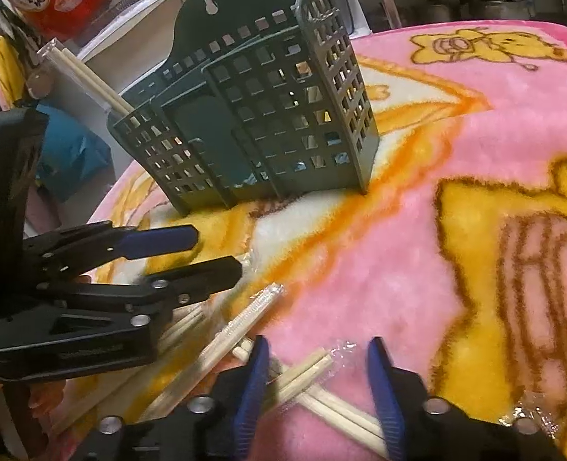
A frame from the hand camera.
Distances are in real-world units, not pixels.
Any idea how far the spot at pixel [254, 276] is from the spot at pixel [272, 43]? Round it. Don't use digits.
Thirteen centimetres

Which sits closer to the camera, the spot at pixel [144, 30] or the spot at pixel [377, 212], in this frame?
The spot at pixel [377, 212]

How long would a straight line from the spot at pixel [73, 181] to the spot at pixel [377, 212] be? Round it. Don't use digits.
One hundred eighteen centimetres

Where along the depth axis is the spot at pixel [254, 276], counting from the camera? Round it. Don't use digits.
Eighteen centimetres

